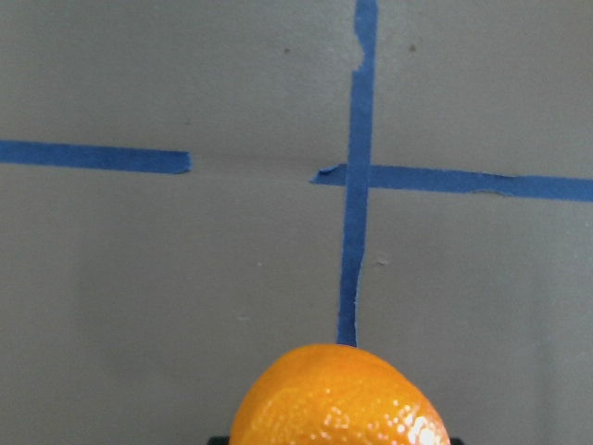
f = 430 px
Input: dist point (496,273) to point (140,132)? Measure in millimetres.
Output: The distance is about 181 mm.
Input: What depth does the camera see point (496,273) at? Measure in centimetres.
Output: That's 20.1 cm.
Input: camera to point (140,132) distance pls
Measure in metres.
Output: The depth is 0.204 m.
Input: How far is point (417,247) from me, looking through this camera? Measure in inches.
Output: Point (417,247) sits about 7.9 in away.
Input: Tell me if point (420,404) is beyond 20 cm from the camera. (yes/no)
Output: No
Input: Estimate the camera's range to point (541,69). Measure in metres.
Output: Close to 0.207 m.
